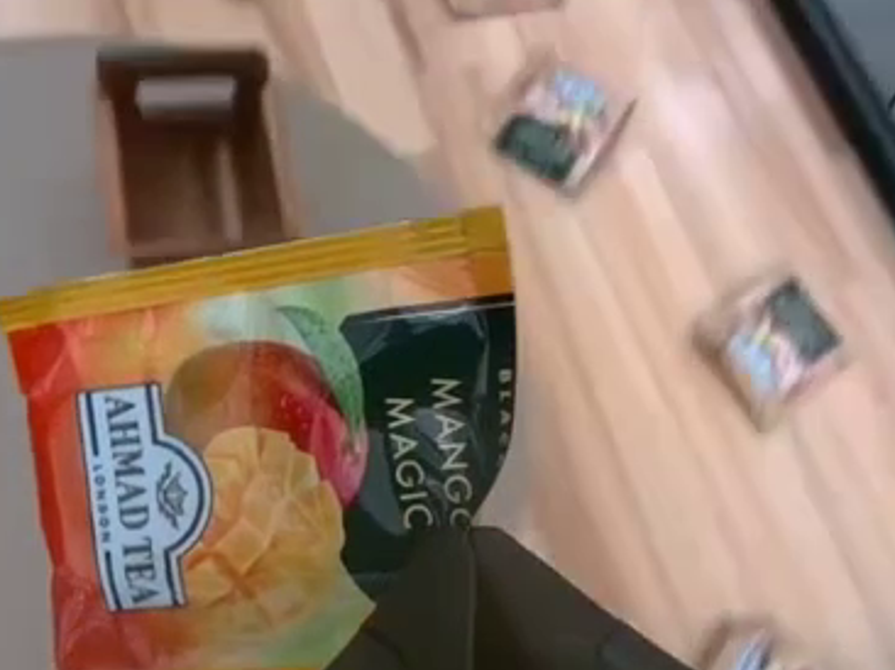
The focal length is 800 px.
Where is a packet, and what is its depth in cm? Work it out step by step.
Pixel: (265, 385)
Opposite edges: (43, 511), (508, 435)
Apparent size = √((508 − 43)² + (511 − 435)²) = 471 px
Physical size ≈ 6.8 cm
Depth = focal length × physical size / apparent size = 800 × 6.8 / 471 = 11.5 cm
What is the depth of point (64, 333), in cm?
11.5
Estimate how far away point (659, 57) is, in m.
0.46
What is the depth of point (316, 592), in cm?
11.1
